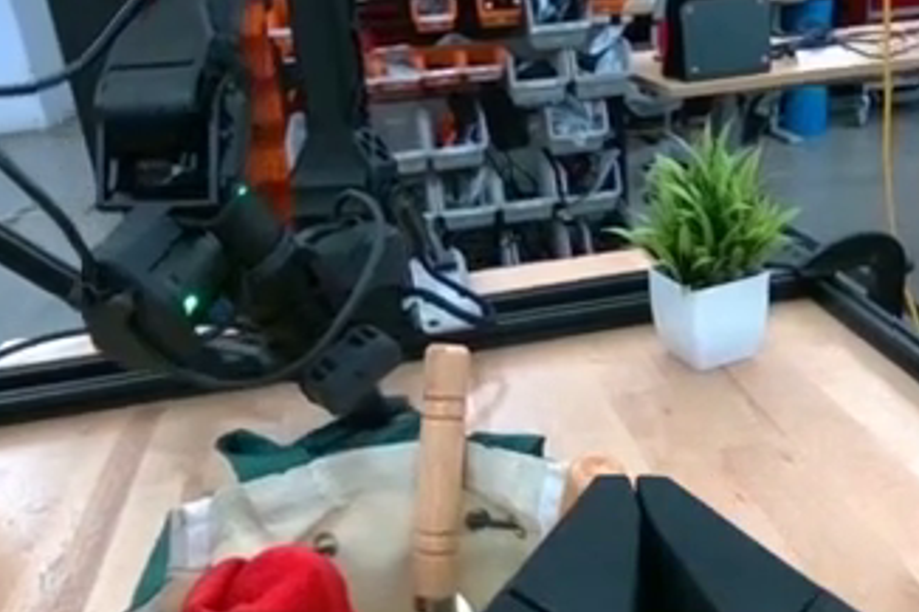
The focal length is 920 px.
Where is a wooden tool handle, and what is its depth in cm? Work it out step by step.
Position in the image: (449, 359)
Endpoints: (432, 602), (448, 346)
Apparent size = sqrt((448 - 432)**2 + (602 - 346)**2) = 256 px
Physical size ~ 9.4 cm
Depth = focal length * physical size / apparent size = 920 * 9.4 / 256 = 33.8 cm
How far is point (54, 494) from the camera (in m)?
0.60
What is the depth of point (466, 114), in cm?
234.6
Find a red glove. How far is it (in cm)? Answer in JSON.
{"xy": [272, 599], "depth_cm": 27.5}
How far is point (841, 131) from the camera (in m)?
4.85
